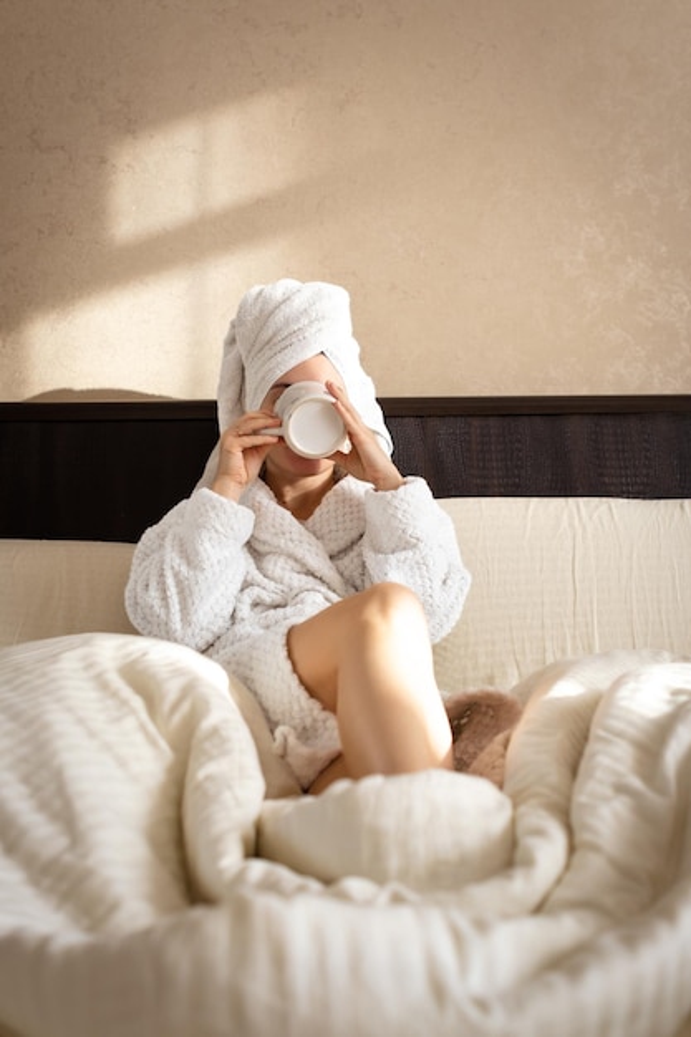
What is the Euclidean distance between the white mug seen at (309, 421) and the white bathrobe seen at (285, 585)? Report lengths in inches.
Just about 11.6 inches.
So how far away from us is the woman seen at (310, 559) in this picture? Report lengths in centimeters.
It's about 287.6 centimeters away.
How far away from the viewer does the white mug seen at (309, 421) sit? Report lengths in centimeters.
Roughly 284.6 centimeters.
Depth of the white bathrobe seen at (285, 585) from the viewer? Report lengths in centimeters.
Depth: 284.2 centimeters.
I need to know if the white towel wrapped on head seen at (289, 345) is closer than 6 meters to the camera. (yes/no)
yes
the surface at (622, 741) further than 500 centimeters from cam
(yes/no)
no
